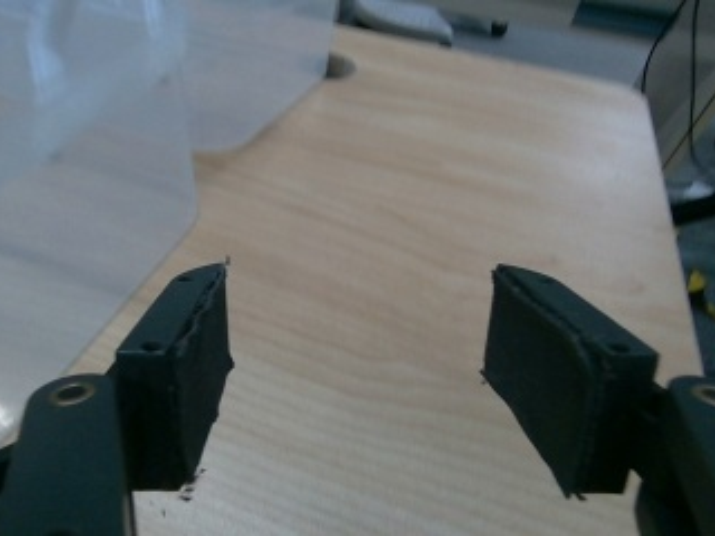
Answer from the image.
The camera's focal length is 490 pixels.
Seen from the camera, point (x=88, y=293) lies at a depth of 18.9 centimeters.
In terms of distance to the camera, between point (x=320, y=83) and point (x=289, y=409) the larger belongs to point (x=320, y=83).
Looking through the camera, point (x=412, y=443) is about 18.4 centimeters away.
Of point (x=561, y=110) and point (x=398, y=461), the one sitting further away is point (x=561, y=110).
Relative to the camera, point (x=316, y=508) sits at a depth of 16.3 centimeters.
